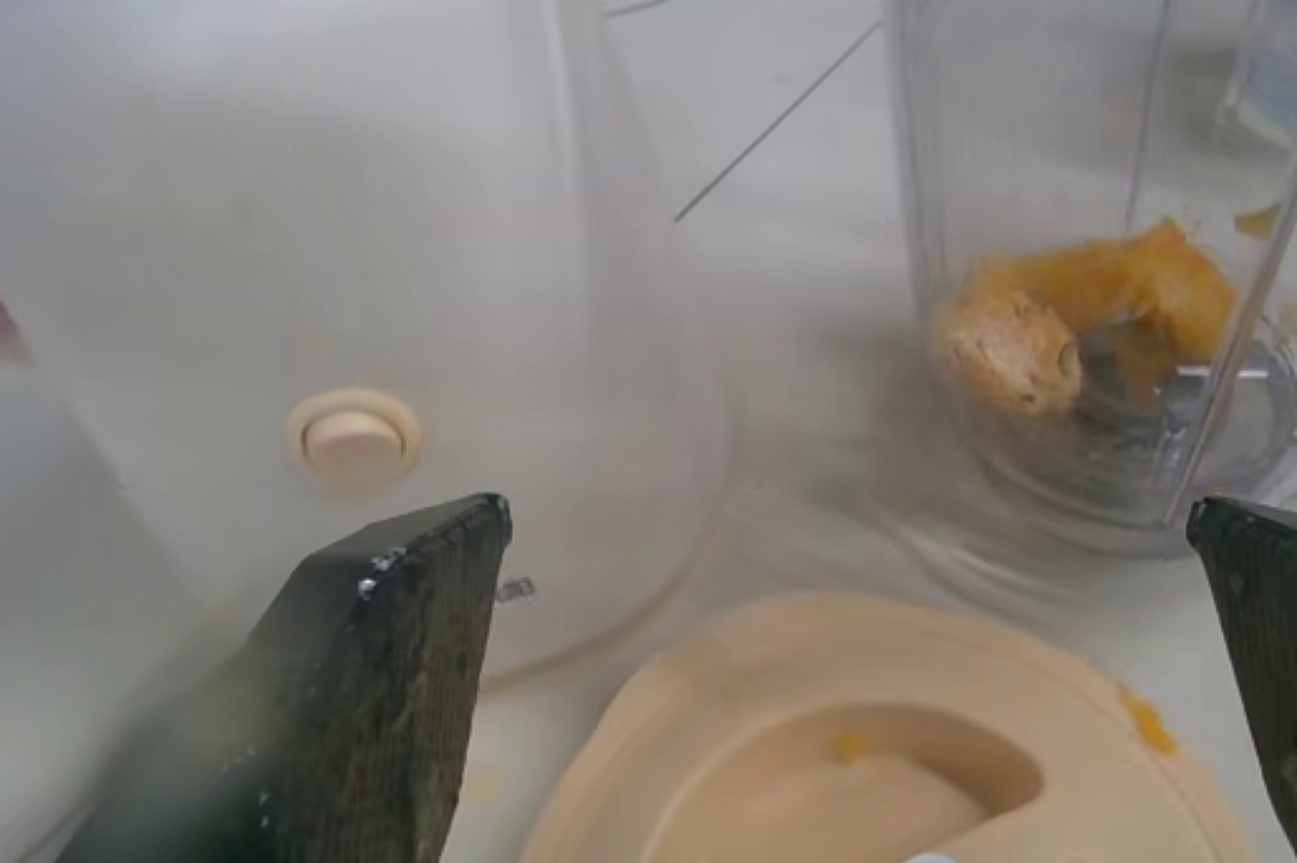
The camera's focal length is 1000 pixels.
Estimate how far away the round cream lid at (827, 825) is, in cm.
17.3
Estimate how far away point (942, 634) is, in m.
0.195
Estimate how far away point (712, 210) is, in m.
0.330
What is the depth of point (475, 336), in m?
0.162
